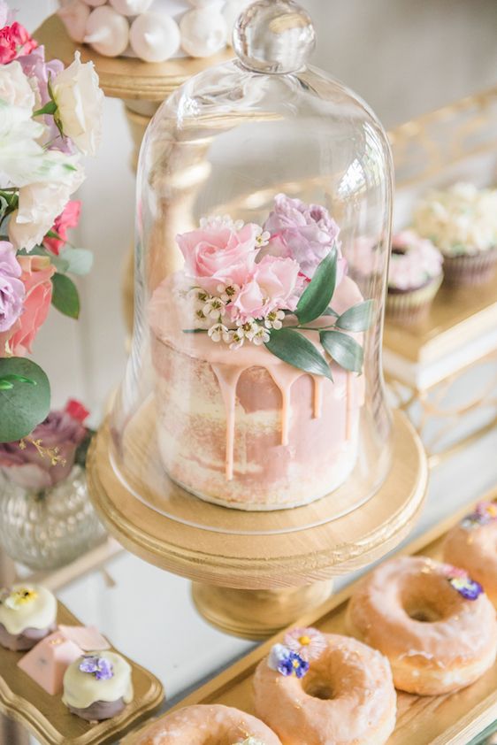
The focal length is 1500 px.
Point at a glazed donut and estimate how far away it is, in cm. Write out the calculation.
Location: (205, 728)
Edge pixels: (124, 741), (272, 732)
Apparent size = √((272 − 124)² + (741 − 732)²) = 148 px
Actual size ≈ 9.5 cm
Distance from the camera = focal length × actual size / apparent size = 1500 × 9.5 / 148 = 96.3 cm
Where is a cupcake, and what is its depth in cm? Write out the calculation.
Location: (412, 276)
Edge pixels: (407, 322), (416, 234)
Apparent size = √((416 − 407)² + (322 − 234)²) = 88 px
Actual size ≈ 8.2 cm
Distance from the camera = focal length × actual size / apparent size = 1500 × 8.2 / 88 = 139.8 cm
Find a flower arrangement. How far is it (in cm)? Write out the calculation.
Location: (273, 286)
Edge pixels: (185, 233), (362, 348)
Apparent size = √((362 − 185)² + (348 − 233)²) = 211 px
Actual size ≈ 13.1 cm
Distance from the camera = focal length × actual size / apparent size = 1500 × 13.1 / 211 = 93.1 cm
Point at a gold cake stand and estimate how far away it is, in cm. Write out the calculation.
Location: (257, 544)
Edge pixels: (114, 533), (409, 531)
Apparent size = √((409 − 114)² + (533 − 531)²) = 295 px
Actual size ≈ 19.2 cm
Distance from the camera = focal length × actual size / apparent size = 1500 × 19.2 / 295 = 97.6 cm
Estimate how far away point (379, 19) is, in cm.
147.9
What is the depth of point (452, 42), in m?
1.596
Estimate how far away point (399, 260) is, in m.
1.385
